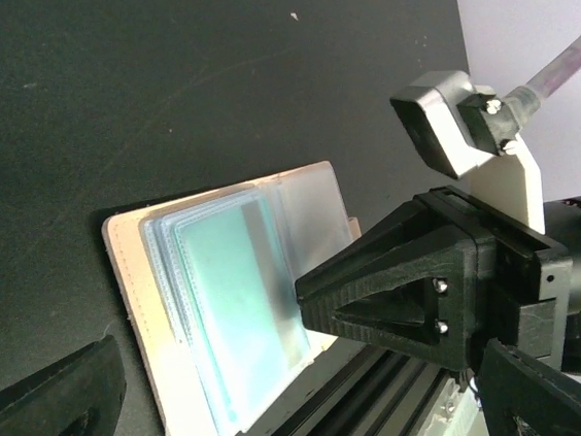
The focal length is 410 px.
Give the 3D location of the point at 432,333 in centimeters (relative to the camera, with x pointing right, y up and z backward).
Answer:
(6.5, -5.3, -18.2)

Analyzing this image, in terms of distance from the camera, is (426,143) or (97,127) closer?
(97,127)

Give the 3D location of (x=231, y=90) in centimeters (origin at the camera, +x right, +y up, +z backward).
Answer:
(-3.0, 6.4, -20.3)

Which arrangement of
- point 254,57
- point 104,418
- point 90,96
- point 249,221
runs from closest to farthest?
point 104,418 < point 90,96 < point 249,221 < point 254,57

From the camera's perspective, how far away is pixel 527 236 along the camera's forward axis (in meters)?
0.161

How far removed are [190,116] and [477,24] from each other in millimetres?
692

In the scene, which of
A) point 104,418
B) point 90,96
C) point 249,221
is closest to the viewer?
point 104,418

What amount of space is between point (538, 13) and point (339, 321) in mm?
697

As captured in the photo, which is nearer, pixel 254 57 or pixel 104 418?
pixel 104 418

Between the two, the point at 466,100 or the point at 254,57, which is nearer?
the point at 466,100

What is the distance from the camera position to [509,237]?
0.168 m

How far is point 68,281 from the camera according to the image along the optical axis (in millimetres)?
132

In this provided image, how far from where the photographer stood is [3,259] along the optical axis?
0.119 metres

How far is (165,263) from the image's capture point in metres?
0.151

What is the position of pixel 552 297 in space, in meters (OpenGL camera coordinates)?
(0.101, -0.030, -0.151)

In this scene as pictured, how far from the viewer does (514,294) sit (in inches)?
6.20

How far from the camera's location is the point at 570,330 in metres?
0.378

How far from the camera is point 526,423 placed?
75mm

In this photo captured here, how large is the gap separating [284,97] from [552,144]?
605mm

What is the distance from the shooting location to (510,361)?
0.263 feet

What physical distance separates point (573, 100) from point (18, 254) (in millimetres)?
760

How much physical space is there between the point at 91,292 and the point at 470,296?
14.6 centimetres

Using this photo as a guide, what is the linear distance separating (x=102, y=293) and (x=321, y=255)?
0.124 m
